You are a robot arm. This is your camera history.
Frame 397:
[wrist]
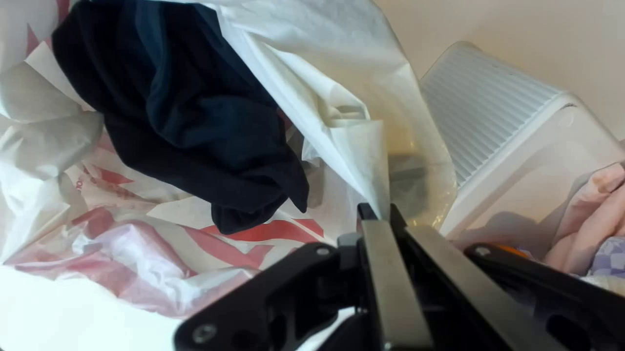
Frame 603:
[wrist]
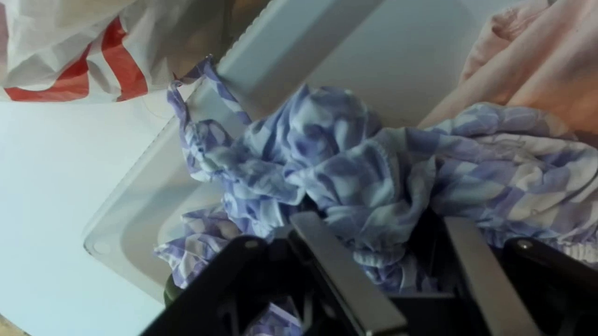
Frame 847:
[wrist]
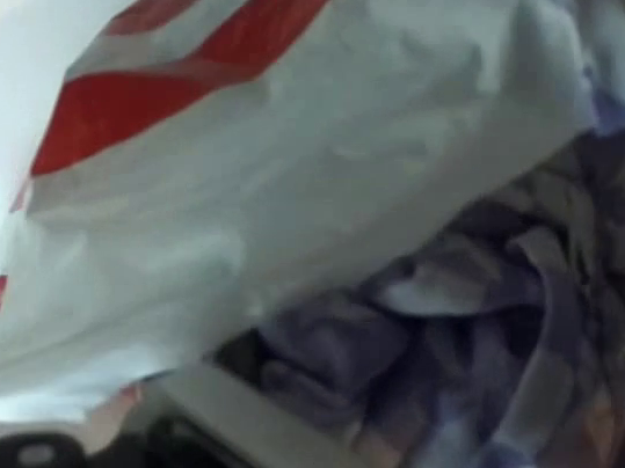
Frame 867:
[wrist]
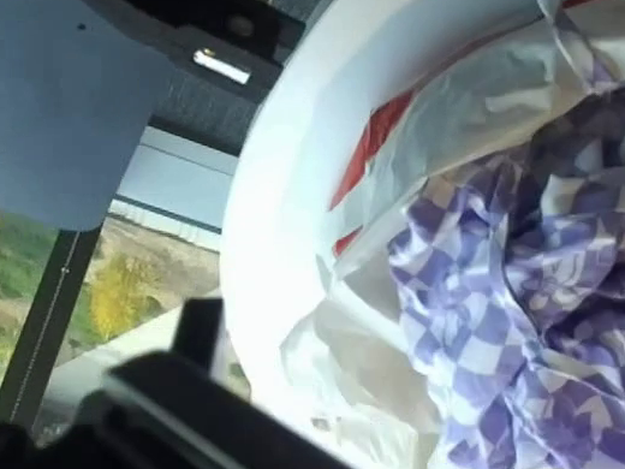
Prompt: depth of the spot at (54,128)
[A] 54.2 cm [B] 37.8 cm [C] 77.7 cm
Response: B

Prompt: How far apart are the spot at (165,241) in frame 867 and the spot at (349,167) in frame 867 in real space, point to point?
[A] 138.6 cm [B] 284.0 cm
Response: A

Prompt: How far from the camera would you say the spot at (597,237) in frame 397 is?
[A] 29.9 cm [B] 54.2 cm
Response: A

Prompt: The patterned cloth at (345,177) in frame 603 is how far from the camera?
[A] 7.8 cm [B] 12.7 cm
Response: B

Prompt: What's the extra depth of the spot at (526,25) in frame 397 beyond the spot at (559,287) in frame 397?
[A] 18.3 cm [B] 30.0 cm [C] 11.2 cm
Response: B

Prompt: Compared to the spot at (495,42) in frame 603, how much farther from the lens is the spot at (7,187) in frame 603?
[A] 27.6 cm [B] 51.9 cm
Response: A

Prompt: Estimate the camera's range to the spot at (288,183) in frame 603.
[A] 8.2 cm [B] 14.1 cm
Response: B

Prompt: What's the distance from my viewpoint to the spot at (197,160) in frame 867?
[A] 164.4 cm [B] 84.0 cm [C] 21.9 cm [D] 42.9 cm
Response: A

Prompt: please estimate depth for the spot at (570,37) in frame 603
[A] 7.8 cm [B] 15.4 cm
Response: B

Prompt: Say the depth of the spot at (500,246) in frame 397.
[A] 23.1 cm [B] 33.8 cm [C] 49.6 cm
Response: B

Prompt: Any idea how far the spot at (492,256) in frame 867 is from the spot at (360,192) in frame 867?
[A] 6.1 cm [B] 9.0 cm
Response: B

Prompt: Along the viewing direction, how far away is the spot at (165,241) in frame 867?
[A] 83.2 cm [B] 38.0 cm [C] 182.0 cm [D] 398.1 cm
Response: C

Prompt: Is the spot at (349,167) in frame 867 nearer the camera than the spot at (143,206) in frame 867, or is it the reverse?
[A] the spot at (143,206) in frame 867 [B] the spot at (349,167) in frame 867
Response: B

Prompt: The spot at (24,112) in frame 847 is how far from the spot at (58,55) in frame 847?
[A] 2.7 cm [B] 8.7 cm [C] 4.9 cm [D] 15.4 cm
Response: A

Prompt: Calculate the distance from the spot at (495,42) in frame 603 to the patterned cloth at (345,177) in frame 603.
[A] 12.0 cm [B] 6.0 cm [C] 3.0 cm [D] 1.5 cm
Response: A

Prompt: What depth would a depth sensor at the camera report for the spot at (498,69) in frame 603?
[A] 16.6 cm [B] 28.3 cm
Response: A

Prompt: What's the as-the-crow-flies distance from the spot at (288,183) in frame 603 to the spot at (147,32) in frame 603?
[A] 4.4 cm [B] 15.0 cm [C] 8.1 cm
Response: B

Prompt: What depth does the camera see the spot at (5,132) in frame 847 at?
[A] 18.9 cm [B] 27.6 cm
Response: B

